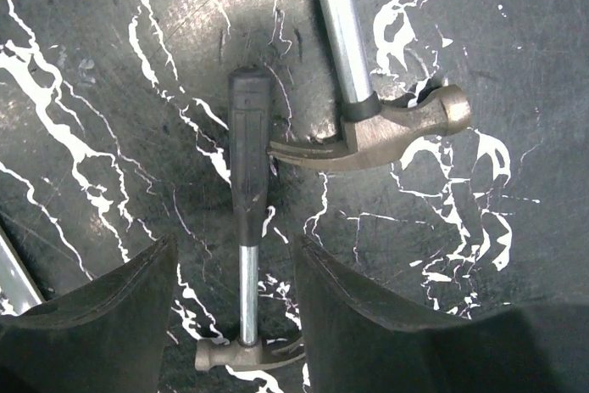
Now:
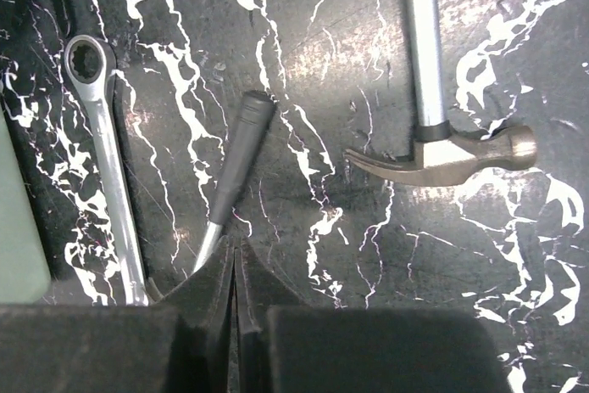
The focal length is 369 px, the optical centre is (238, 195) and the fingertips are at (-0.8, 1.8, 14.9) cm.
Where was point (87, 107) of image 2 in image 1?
out of view
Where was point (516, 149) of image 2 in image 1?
[450, 114]
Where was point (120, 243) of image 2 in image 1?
[18, 300]
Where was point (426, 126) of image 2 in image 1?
[354, 103]
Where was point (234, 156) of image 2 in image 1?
[134, 172]
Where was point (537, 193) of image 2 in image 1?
[468, 151]
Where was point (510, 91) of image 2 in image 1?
[431, 46]
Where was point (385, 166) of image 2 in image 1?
[315, 156]
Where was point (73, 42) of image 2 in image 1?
out of view
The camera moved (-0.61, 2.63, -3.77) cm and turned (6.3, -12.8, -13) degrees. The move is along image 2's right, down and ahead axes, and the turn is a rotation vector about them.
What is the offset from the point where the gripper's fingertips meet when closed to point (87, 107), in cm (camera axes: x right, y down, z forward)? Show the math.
Match in image 1: out of view, so can't triangulate
Depth by eye ≈ 23.7 cm
Right of the camera = (x - centre x) · depth / focal length = (87 - 238) · 23.7 / 369 = -9.7 cm
Down from the camera = (y - centre y) · depth / focal length = (107 - 195) · 23.7 / 369 = -5.7 cm
From the fingertips = (right, down, depth) - fingertips = (-9.7, -5.7, 23.7) - (-0.8, 1.8, 14.9) = (-8.9, -7.5, 8.8) cm
If I closed now, would that point be between the fingertips? no
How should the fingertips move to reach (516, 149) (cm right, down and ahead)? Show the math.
Match in image 1: (450, 114)
Lens distortion: small
Corrected for the turn = (450, 114) rotated by (-6.3, 12.8, 13) degrees = (585, 213)
Shift in x = 585 - 516 = 69 px
Pixels from centre = 585 - 238 = 347 px
Depth = (focal length · move right - pixels from centre · move ahead) / shift = (369 · (-0.61) - 347 · (-3.77)) / 69 = (-225.09 - (-1308.19)) / 69 = 1083.1 / 69 = 15.7 cm
Right of the camera ≈ 12.0 cm
Down from the camera ≈ -2.0 cm
From the fingertips = (right, down, depth) - fingertips = (12.0, -2.0, 15.7) - (-0.8, 1.8, 14.9) = (12.8, -3.8, 0.8) cm
If I closed now, would that point be between the fingertips? no
